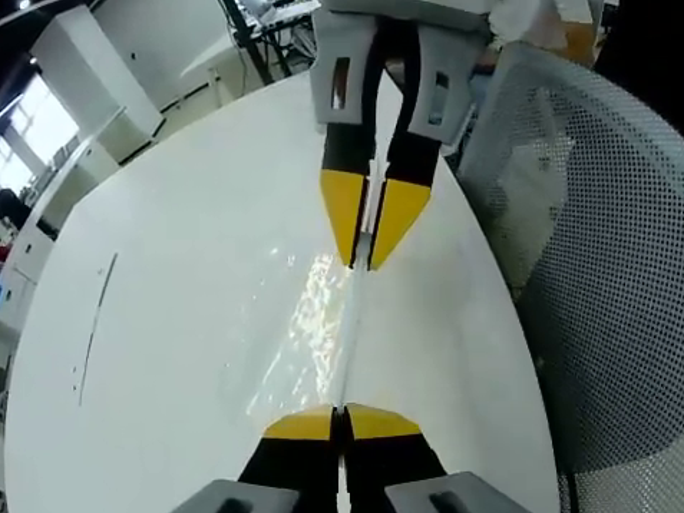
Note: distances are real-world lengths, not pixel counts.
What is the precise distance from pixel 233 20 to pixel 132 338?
0.882 meters

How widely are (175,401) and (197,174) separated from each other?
1.375 ft

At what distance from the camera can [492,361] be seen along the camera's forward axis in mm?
202

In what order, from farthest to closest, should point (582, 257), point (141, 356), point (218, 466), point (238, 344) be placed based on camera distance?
point (141, 356) > point (238, 344) > point (218, 466) > point (582, 257)

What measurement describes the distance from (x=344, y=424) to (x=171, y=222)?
47.5 cm

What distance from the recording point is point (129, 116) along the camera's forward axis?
283.2 centimetres

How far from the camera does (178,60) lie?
326.3cm

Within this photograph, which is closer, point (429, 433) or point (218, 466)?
point (429, 433)

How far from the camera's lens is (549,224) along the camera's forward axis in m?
0.209

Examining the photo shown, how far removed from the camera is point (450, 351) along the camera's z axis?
218 millimetres

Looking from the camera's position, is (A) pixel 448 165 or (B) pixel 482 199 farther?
(A) pixel 448 165

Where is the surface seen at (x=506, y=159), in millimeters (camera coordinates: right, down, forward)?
(155, -92, 245)

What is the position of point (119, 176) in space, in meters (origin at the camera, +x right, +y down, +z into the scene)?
(-0.717, -0.265, 0.768)

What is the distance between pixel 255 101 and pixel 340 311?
0.608m

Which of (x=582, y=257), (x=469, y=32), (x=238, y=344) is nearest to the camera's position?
(x=469, y=32)

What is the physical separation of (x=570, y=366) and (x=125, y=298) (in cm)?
56.8

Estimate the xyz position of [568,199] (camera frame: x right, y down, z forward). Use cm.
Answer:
(17.7, -4.6, 18.6)

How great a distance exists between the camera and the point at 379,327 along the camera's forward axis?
0.248 m

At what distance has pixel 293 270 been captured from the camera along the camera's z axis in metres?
0.312

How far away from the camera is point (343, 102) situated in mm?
139

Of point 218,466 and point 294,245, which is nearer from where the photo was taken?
point 218,466

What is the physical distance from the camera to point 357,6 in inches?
4.24

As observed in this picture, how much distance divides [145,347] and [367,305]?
0.290 m
